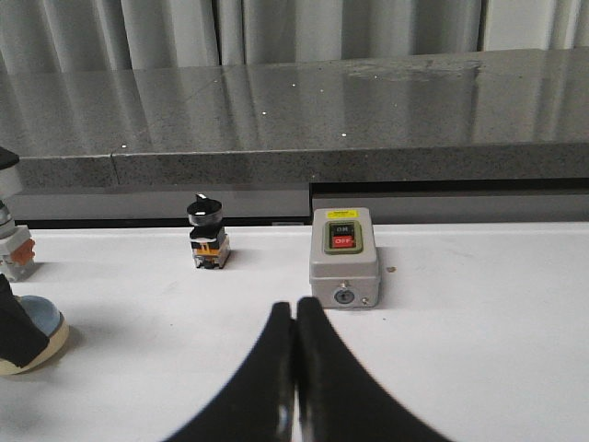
Pixel 245,378 has a depth from the camera of 3.0 in.
The depth at pixel 257,233 is 20.9 in.
From where the picture was taken, pixel 99,132 is about 23.8 in away.
When pixel 495,343 and pixel 53,57 are compared by camera distance, the farther is pixel 53,57.
Measured from the camera, pixel 265,52 sits behind pixel 63,296 by 25.8 in.
The 3D distance between pixel 53,57 and pixel 265,52 comes to 21.9 in.
